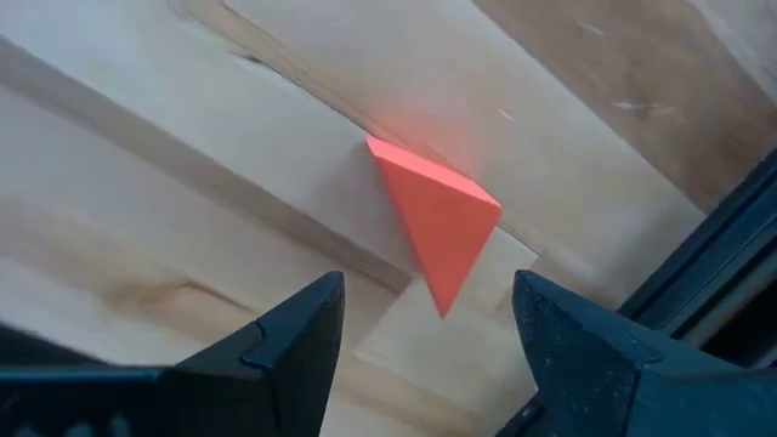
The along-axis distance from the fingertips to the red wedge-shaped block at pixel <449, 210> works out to 12 millimetres.
